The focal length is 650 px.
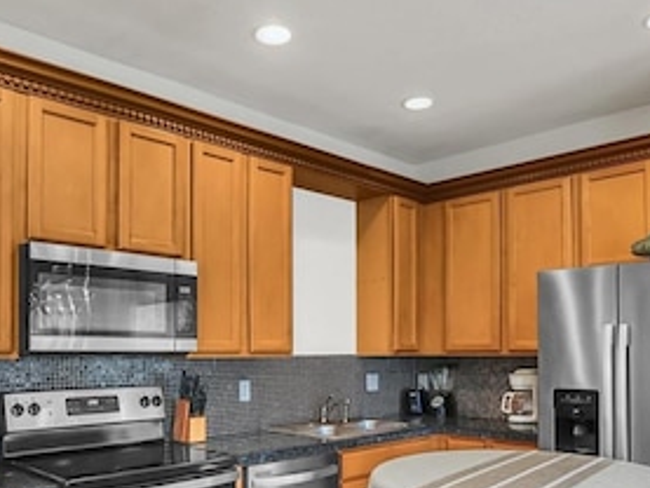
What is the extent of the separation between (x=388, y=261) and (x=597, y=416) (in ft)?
5.62

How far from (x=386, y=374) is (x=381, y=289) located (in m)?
0.69

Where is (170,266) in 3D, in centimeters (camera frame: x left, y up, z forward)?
(72, -12, 300)

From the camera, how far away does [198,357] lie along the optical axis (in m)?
3.21

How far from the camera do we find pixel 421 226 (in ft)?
15.1

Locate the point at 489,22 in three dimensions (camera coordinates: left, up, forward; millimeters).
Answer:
(-676, 892, 2876)

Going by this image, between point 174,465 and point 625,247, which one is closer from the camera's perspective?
point 174,465

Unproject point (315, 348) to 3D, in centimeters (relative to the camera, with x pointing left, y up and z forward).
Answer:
(6, -65, 389)

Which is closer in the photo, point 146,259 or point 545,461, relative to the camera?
point 545,461

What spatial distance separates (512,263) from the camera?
4044mm

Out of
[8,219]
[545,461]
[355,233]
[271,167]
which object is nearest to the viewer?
[545,461]

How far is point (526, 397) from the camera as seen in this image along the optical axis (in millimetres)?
4001

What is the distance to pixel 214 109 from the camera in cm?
367

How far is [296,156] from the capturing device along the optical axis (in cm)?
374

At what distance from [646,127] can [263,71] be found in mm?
2199

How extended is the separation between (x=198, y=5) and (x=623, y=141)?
238 cm

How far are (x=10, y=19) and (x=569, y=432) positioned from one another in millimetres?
3127

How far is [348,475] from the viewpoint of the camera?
129 inches

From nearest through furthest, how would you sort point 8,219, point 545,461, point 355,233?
point 545,461 < point 8,219 < point 355,233

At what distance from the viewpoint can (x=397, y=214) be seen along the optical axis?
442 centimetres

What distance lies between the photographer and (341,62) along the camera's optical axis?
3.24 metres

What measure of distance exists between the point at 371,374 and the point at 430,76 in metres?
2.04
